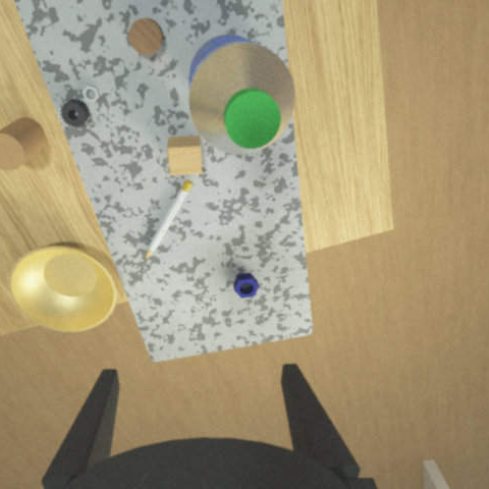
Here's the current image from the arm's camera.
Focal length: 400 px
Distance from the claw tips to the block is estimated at 24.9 cm.
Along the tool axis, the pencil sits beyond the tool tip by 27.8 cm.
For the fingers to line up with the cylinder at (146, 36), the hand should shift 3.8 cm to the left.
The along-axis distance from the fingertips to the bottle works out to 11.5 cm.
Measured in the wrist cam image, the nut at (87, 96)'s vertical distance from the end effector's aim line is 5.0 cm up.
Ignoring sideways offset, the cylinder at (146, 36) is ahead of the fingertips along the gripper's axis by 26.3 cm.
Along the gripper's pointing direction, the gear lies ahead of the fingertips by 27.5 cm.
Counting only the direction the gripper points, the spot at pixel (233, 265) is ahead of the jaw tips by 28.6 cm.
